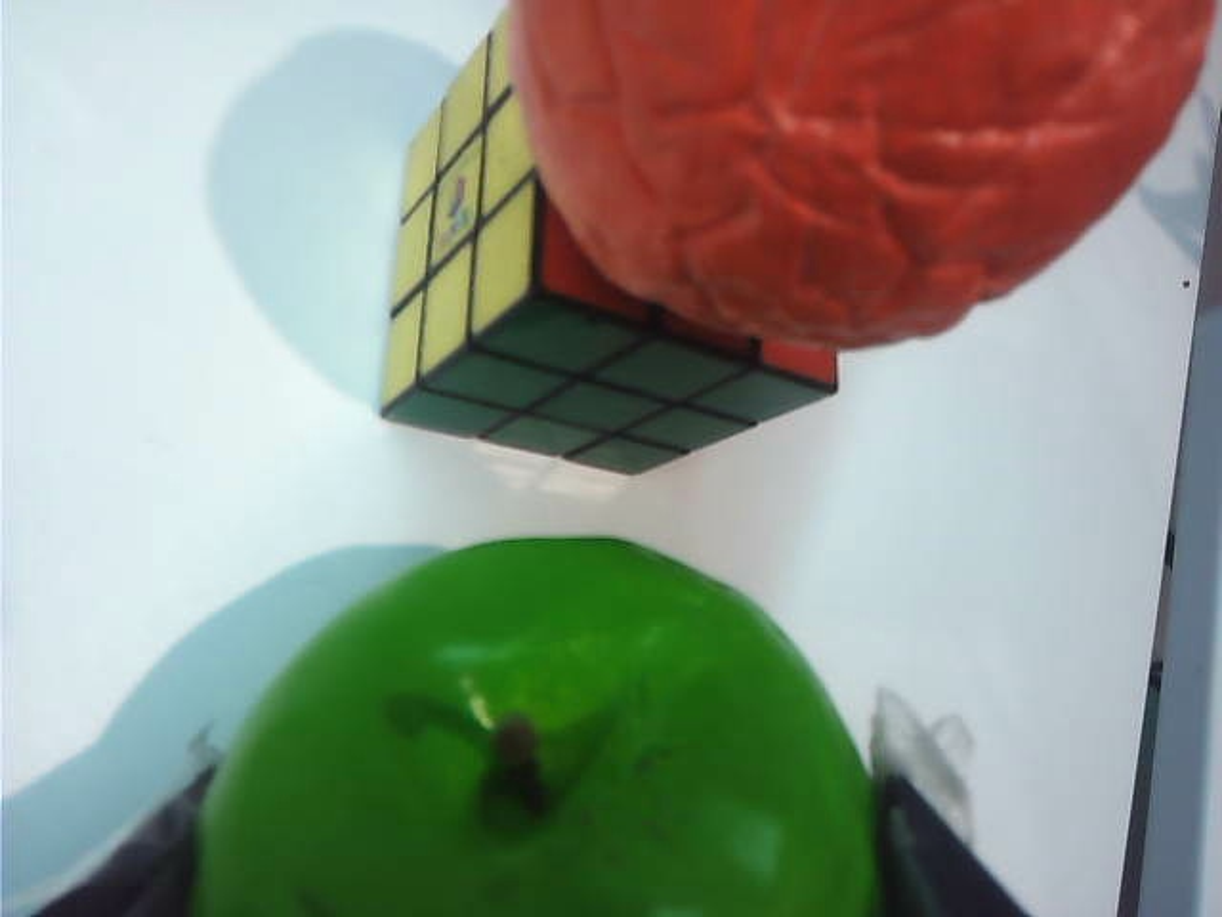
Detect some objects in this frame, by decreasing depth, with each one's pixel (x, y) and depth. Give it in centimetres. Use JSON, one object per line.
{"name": "rubik's cube", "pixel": [503, 331], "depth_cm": 11.9}
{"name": "red brain model", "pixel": [835, 172], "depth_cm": 7.3}

